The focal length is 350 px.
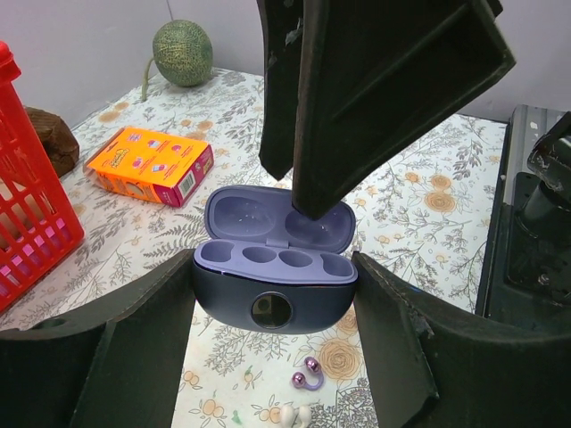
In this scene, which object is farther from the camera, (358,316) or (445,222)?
(445,222)

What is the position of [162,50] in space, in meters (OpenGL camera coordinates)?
(-0.218, 0.314, -0.654)

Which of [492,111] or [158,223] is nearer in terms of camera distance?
[158,223]

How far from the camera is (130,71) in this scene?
0.757m

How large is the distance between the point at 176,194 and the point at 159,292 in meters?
0.389

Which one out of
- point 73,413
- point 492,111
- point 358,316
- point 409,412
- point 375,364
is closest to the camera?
point 73,413

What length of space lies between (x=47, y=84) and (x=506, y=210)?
29.93 inches

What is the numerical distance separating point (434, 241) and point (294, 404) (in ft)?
0.828

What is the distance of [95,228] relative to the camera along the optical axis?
47.5 centimetres

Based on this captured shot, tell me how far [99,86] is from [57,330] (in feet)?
2.523

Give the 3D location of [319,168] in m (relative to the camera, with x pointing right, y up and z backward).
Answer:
(0.014, 0.017, -0.120)

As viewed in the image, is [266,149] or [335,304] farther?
[266,149]

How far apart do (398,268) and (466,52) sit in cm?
32.8

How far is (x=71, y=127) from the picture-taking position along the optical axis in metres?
0.681

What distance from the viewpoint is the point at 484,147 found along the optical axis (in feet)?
1.783

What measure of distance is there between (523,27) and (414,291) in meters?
0.629

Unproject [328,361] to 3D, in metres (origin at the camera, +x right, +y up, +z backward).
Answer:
(0.049, -0.139, -0.337)

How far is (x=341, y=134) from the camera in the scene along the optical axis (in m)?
0.117

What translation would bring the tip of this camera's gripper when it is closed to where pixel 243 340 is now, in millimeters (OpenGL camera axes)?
(-35, -108, -207)

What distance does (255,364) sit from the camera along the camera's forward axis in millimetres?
340

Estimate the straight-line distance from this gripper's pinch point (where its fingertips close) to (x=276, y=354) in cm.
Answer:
22.8

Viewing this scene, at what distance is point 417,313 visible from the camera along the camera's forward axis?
83 mm

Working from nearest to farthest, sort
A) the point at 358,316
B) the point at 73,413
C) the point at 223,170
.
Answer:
1. the point at 73,413
2. the point at 358,316
3. the point at 223,170

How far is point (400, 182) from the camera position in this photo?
19.75 inches

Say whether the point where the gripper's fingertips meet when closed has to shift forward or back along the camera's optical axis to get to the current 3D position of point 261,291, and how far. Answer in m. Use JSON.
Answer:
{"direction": "back", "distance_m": 0.026}

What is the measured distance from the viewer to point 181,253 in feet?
0.458

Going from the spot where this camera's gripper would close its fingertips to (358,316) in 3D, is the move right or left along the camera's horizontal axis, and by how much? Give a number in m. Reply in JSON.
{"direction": "right", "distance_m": 0.032}
